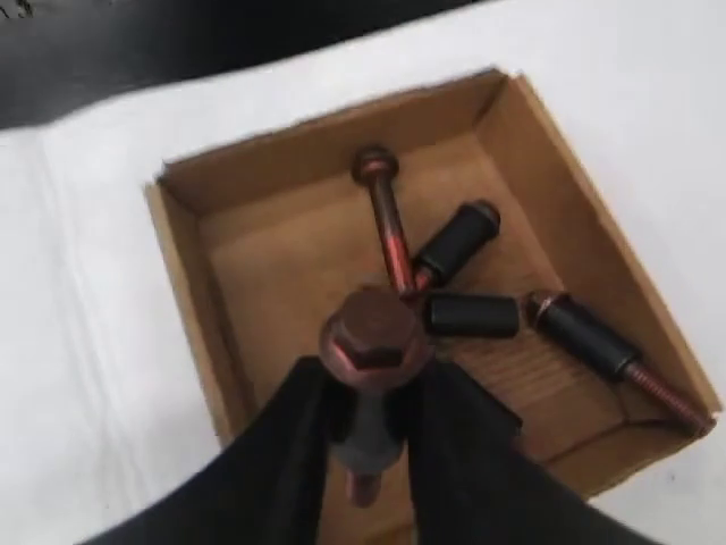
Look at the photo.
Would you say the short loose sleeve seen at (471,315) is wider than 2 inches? No.
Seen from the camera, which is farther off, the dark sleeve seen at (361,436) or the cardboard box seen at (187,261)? cardboard box
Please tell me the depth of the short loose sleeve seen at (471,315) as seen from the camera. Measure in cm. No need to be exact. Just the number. 22
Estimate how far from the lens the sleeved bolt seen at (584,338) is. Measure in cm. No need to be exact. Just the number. 21
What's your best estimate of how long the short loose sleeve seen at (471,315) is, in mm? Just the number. 37
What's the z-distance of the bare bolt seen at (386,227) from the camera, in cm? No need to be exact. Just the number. 23
